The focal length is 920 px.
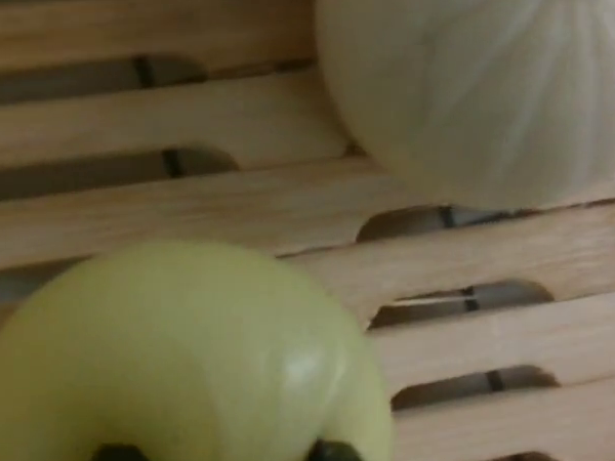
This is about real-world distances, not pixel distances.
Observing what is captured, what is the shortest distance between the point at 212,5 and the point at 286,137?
0.02 meters

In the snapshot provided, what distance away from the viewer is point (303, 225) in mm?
141

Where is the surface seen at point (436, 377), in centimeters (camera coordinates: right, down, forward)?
(2.0, 2.3, 14.7)

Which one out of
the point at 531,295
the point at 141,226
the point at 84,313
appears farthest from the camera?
the point at 531,295

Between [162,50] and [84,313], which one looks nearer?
[84,313]

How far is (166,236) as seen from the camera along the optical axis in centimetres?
13.4

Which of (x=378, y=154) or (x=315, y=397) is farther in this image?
(x=378, y=154)

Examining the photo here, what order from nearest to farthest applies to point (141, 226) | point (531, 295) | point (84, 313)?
point (84, 313) → point (141, 226) → point (531, 295)

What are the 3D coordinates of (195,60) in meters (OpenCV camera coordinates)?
(-0.017, -0.025, 0.138)

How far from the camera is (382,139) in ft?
0.45

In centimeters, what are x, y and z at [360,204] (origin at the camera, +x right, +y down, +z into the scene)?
(0.8, -0.4, 14.5)

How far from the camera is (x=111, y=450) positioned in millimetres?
108

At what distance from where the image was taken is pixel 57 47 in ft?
0.42

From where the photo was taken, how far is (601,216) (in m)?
0.16

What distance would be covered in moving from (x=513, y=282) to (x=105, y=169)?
0.07 meters

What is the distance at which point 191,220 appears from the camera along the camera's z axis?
5.33 inches

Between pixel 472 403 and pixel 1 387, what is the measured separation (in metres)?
0.07

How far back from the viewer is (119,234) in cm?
13.1

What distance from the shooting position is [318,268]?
14.1cm

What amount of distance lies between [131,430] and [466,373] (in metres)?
0.06

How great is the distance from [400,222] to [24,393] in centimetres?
6.6

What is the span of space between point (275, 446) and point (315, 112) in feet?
0.18
